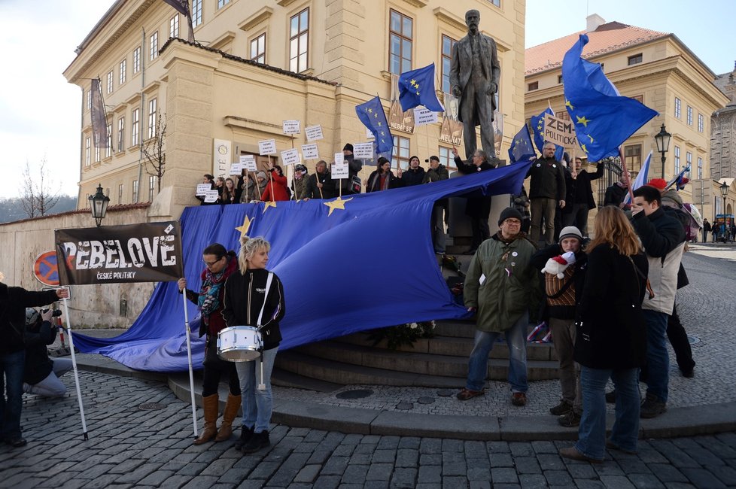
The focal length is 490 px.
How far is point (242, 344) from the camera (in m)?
4.012
